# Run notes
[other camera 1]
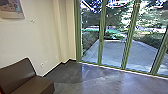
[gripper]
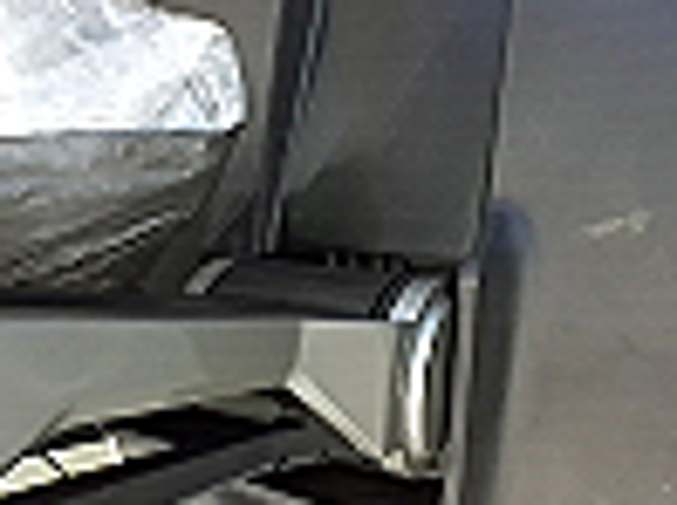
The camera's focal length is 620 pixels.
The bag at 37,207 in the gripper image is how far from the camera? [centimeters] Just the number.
29.7
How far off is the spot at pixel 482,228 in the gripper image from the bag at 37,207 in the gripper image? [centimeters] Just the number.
24.8
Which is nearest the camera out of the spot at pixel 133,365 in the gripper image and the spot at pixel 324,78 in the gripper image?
spot at pixel 133,365 in the gripper image
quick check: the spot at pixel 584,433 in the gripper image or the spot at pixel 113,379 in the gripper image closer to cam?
spot at pixel 113,379 in the gripper image
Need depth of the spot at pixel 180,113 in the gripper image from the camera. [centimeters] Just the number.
31.2
